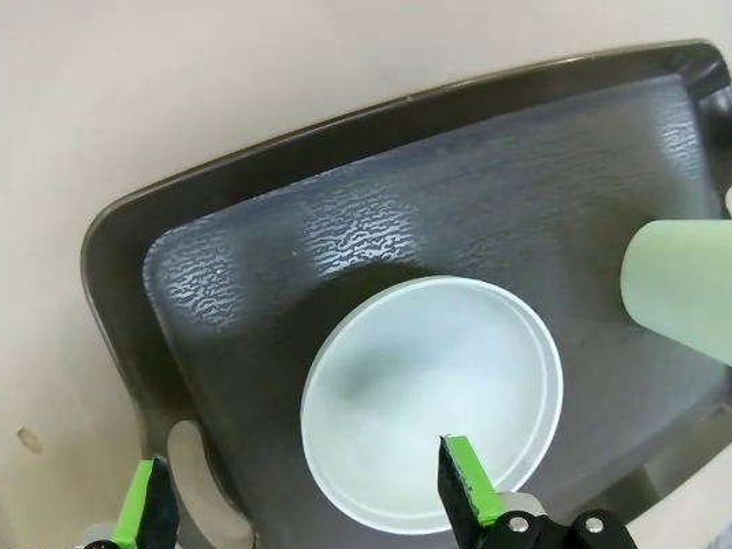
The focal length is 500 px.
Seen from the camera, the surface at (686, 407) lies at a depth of 0.300 meters.
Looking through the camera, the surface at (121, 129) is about 0.201 meters away.
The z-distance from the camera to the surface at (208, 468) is 0.230 meters.
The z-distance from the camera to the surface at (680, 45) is 0.231 meters.
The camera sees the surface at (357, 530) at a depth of 0.252 meters.
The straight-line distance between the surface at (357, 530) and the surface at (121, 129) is 0.241 meters.
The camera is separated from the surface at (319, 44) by 0.216 meters.
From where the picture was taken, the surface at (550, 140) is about 0.244 meters away.
